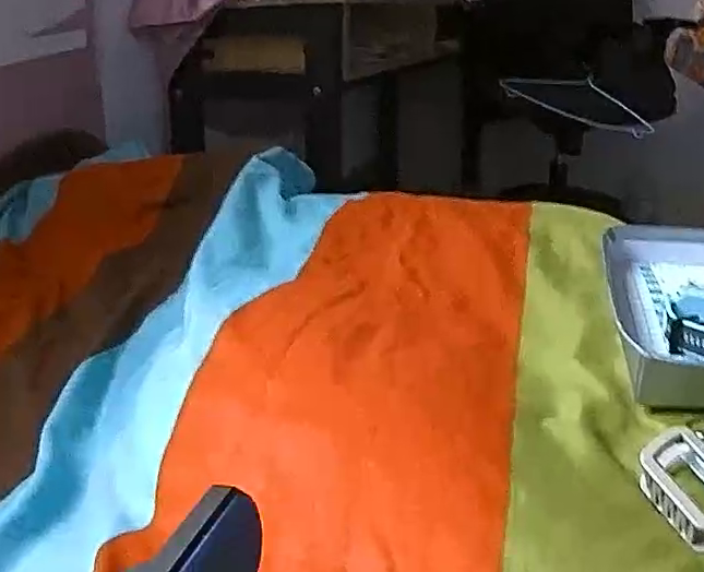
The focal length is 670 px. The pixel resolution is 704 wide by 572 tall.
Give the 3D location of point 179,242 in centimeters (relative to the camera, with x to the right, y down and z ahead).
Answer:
(-20.5, -5.0, 77.4)

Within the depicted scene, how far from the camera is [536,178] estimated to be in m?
2.184

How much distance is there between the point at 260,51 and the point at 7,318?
67.2 cm

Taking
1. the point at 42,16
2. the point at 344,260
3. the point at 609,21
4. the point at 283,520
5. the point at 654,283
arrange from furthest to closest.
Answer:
the point at 609,21 > the point at 42,16 > the point at 344,260 > the point at 654,283 > the point at 283,520

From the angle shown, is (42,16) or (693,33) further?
(693,33)

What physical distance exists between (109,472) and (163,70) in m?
0.954

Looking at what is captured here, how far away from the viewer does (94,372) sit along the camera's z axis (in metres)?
0.526

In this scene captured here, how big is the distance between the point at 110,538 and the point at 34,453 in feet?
0.615

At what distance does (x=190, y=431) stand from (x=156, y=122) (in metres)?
0.973

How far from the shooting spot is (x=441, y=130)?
2.254 metres

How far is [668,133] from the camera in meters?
1.948

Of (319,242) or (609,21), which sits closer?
(319,242)

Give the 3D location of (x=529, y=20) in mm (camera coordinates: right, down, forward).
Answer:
(462, -746, 1726)

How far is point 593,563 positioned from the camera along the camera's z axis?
0.251m

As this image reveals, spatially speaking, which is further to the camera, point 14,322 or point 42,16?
point 42,16

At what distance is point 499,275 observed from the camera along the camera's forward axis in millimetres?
560

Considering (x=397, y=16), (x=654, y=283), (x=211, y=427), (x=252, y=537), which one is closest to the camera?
(x=252, y=537)

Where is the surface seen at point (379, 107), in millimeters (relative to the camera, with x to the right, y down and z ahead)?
(76, -604, 2247)

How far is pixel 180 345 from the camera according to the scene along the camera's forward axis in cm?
44.7

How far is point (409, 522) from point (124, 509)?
178 mm

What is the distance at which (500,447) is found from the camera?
31.5cm

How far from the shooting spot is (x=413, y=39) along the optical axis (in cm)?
142.6

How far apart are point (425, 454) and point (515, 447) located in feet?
0.152
